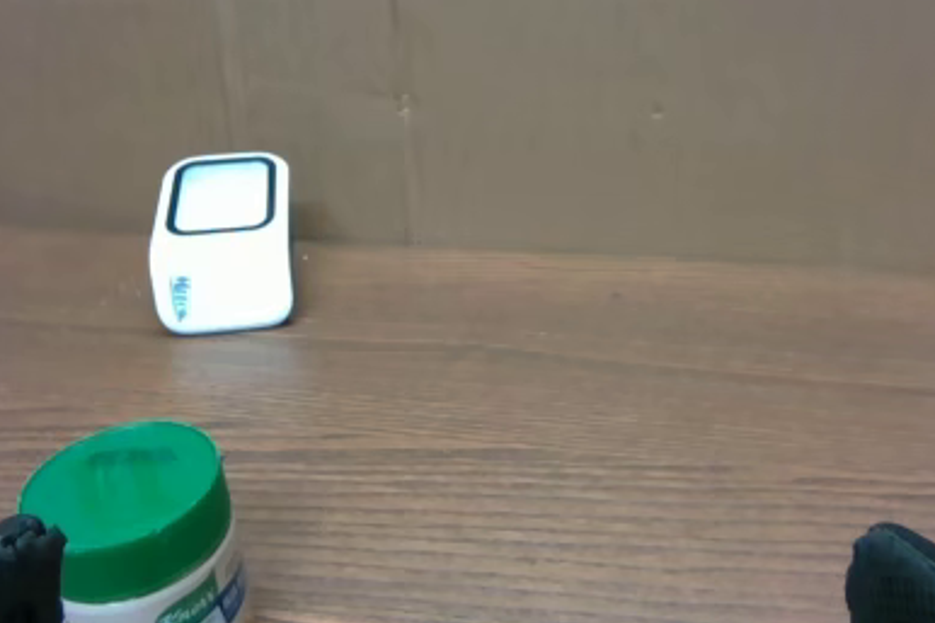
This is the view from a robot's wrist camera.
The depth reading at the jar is 0.262 m.
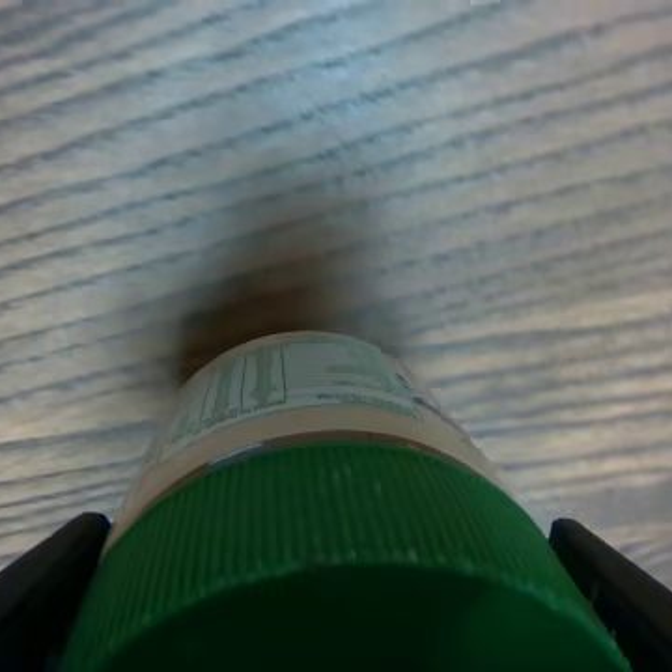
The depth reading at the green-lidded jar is 0.059 m.
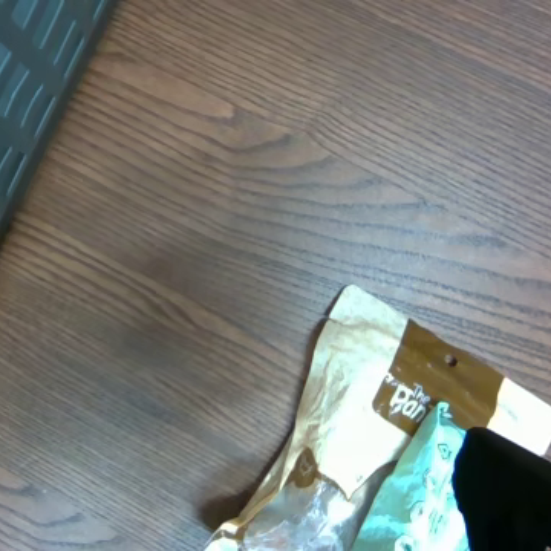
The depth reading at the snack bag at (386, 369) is 0.289 m.
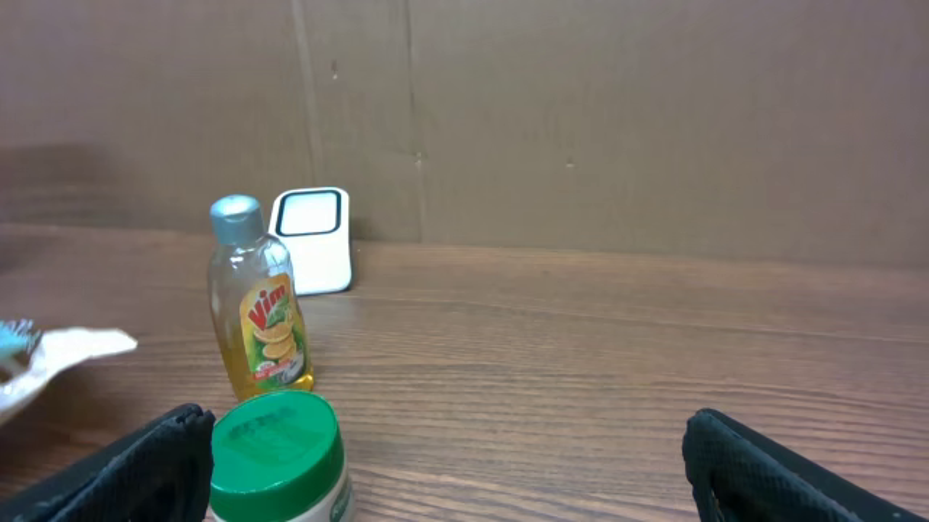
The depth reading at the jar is 0.208 m.
